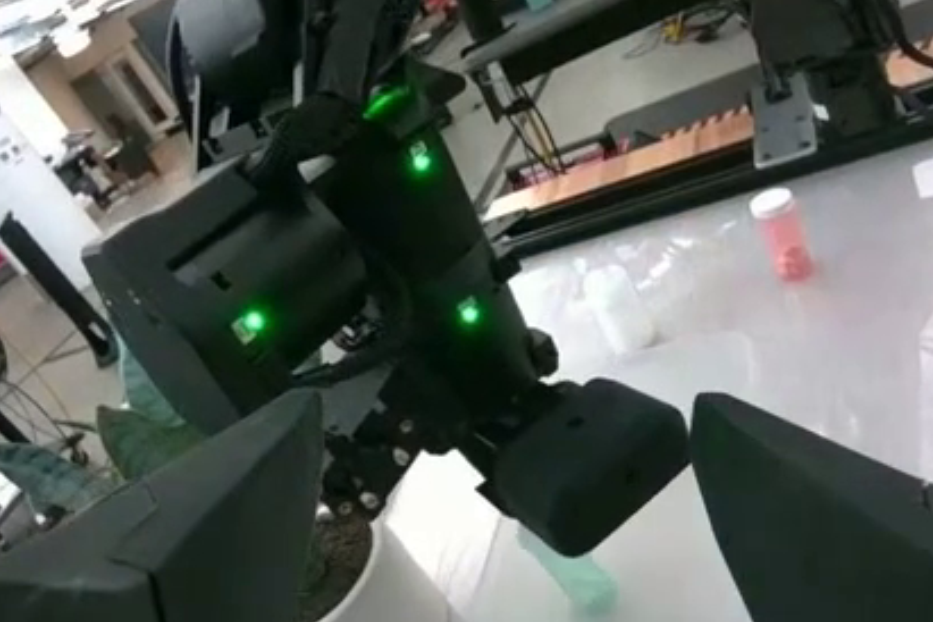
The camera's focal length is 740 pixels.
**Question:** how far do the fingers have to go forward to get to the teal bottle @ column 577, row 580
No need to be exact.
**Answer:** Approx. 19cm.

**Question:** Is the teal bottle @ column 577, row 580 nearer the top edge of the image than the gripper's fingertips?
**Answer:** No.

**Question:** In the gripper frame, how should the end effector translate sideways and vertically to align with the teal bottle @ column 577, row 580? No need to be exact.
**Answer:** Right: 5cm / down: 20cm.

